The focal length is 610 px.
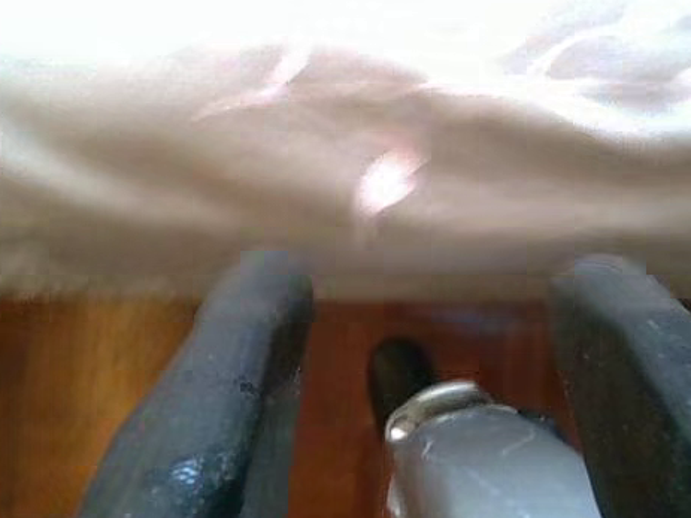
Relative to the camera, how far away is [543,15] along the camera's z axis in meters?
0.202

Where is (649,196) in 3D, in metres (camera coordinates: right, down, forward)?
(0.109, -0.022, 0.209)

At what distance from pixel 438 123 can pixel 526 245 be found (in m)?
0.058

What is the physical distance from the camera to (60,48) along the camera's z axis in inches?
8.95

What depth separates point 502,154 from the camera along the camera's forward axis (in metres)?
0.220

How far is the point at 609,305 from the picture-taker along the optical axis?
80 mm

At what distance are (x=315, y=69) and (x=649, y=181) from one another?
0.419 feet

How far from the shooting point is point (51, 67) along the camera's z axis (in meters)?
0.229

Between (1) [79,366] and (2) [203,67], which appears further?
(1) [79,366]

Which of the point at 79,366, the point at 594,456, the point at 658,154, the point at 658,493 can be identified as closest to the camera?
the point at 658,493

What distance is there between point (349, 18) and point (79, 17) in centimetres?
9.9

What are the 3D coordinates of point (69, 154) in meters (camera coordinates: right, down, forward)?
(-0.109, -0.041, 0.243)

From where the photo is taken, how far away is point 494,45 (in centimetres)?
20.9

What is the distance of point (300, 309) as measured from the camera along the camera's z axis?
0.288 feet

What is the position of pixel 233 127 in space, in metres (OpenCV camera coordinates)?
(-0.044, -0.051, 0.236)

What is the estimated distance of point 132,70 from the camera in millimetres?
224

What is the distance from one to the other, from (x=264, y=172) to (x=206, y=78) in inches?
1.61

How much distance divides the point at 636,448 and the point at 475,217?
0.157m

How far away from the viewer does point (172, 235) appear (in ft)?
0.858

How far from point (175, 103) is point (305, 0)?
0.063 meters

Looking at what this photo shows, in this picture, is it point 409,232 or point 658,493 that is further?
point 409,232

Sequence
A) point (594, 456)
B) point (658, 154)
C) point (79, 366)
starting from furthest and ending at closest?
point (79, 366), point (658, 154), point (594, 456)

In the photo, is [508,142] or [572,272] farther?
[508,142]
